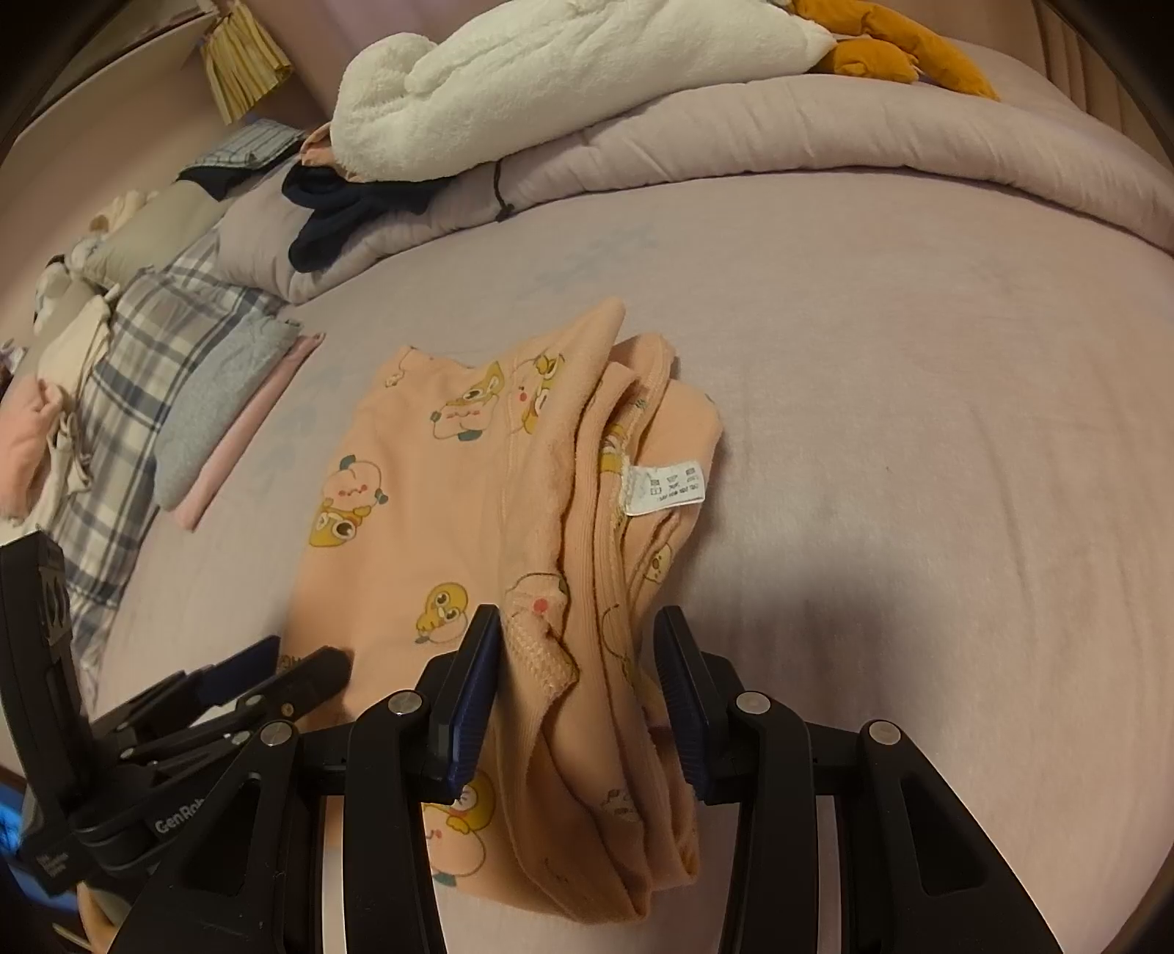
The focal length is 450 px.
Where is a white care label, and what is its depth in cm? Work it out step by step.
Position in the image: (664, 487)
Edges: (620, 491), (705, 486)
Size in pixels = √((705 − 620)² + (491 − 486)²) = 85 px
True size ≈ 2.3 cm
Distance from the camera = focal length × true size ÷ size in pixels = 450 × 2.3 ÷ 85 = 12.2 cm
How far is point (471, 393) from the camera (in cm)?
20.5
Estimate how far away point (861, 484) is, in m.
0.138
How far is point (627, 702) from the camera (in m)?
0.094
